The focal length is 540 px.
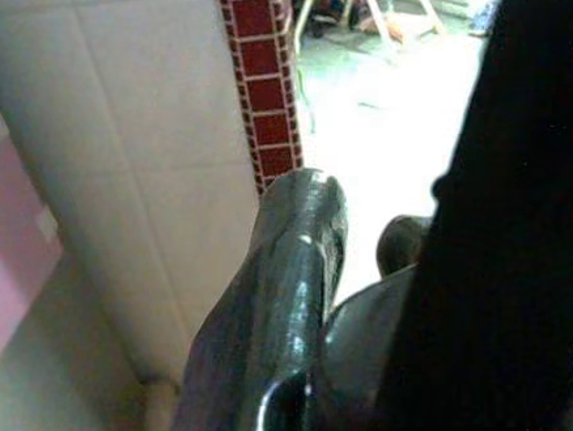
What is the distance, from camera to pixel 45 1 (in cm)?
66.4

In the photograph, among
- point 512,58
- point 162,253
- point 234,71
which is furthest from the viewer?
point 162,253

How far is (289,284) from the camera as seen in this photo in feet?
0.229

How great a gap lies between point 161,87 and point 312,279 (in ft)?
2.248

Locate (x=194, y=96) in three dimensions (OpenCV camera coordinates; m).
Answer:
(-0.121, -0.158, 0.712)

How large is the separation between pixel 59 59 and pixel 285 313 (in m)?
0.736

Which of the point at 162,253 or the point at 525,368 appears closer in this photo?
the point at 525,368

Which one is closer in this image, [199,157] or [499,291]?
[499,291]

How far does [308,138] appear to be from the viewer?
792 millimetres

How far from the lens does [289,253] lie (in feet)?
0.246

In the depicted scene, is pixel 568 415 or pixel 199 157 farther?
pixel 199 157

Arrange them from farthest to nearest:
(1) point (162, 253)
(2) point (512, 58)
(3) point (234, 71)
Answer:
(1) point (162, 253) → (3) point (234, 71) → (2) point (512, 58)

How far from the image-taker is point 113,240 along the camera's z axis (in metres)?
0.875

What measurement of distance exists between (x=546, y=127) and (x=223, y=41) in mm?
661

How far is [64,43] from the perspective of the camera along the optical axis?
0.693 metres

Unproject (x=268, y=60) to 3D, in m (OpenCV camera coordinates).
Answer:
(-0.022, -0.195, 0.669)

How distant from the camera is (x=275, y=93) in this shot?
2.271 ft

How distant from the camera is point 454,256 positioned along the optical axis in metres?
0.052

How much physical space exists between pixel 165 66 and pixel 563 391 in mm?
697

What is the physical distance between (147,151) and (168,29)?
183 millimetres

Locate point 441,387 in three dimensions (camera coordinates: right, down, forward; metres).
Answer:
(0.016, 0.018, 0.055)

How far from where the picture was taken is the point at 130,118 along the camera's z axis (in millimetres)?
745

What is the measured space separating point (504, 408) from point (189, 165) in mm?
747
